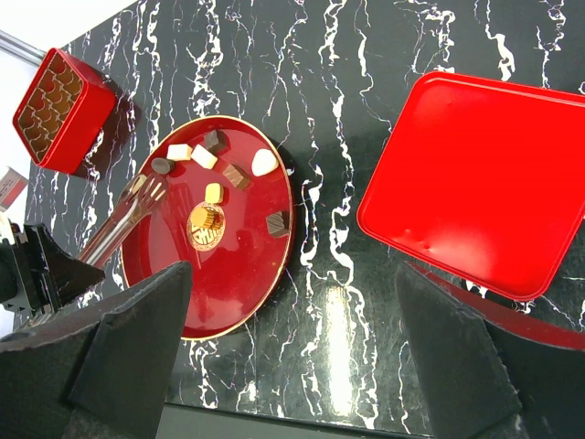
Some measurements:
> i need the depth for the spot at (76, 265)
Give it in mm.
412 mm.
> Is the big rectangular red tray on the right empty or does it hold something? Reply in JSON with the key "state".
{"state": "empty"}
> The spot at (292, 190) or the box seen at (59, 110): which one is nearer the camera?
The spot at (292, 190).
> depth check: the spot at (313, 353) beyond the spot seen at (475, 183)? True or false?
True.
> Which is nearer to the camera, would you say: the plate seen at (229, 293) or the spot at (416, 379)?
The spot at (416, 379).
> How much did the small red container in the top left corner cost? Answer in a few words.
Can't tell from the photo.
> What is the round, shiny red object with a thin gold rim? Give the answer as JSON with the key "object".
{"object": "plate"}
